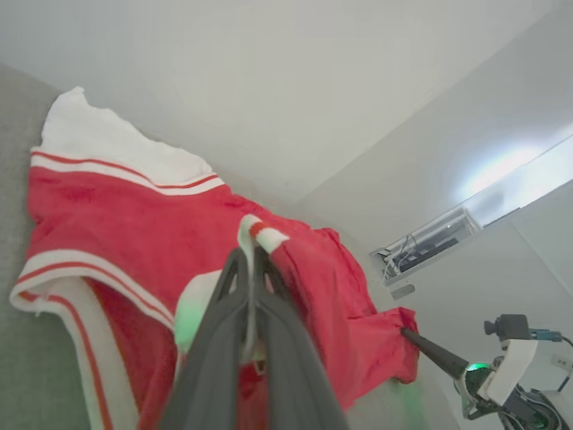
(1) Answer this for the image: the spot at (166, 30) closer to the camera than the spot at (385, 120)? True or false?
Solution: True.
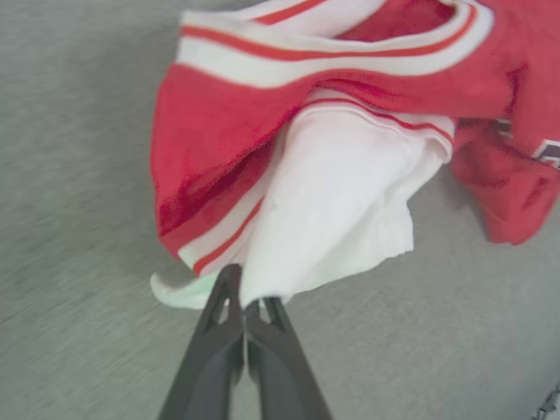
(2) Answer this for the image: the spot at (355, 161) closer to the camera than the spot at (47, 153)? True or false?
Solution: True.
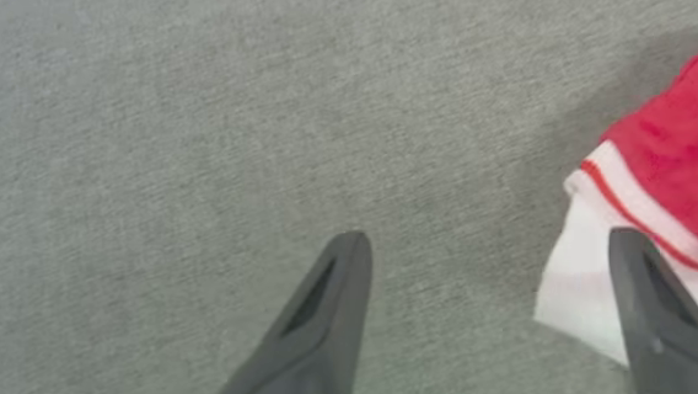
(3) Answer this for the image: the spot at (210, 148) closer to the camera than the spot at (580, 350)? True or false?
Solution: False.
